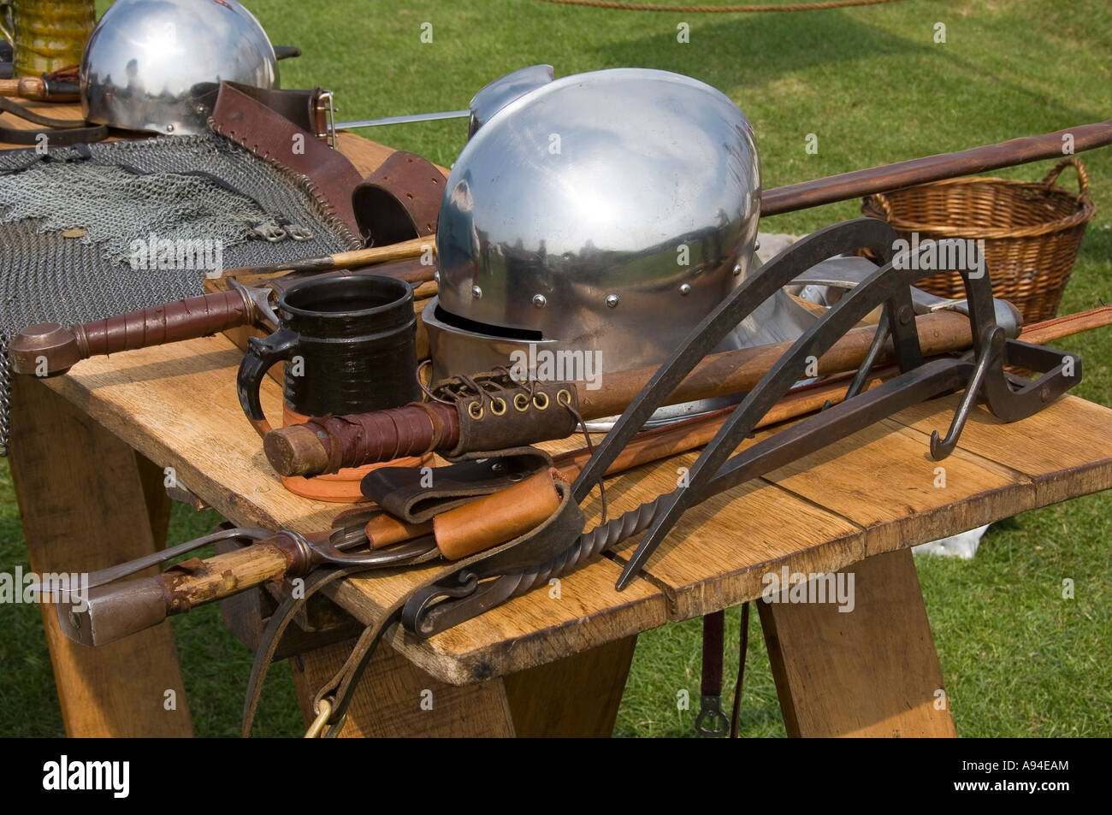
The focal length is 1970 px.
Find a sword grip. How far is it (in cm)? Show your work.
Position in the image: (127, 333)
Opposite edges: (11, 357), (251, 306)
Apparent span = √((251 - 11)² + (357 - 306)²) = 245 px
True span ≈ 21.7 cm
Depth = focal length × true span / apparent span = 1970 × 21.7 / 245 = 174.5 cm
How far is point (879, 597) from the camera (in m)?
1.852
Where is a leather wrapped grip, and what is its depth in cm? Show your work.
Position in the image: (425, 429)
Opposite edges: (267, 454), (576, 407)
Apparent span = √((576 - 267)² + (454 - 407)²) = 313 px
True span ≈ 23.3 cm
Depth = focal length × true span / apparent span = 1970 × 23.3 / 313 = 146.6 cm
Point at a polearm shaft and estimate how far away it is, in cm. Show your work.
Position in the image: (603, 400)
Opposite edges: (269, 456), (964, 328)
Apparent span = √((964 - 269)² + (456 - 328)²) = 707 px
True span ≈ 52.7 cm
Depth = focal length × true span / apparent span = 1970 × 52.7 / 707 = 146.8 cm
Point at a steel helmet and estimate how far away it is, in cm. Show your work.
Position in the image: (593, 222)
Opposite edges: (429, 333), (746, 119)
Apparent span = √((746 - 429)² + (333 - 119)²) = 382 px
True span ≈ 32.4 cm
Depth = focal length × true span / apparent span = 1970 × 32.4 / 382 = 167.1 cm
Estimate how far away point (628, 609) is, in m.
1.453
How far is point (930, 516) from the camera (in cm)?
155.5
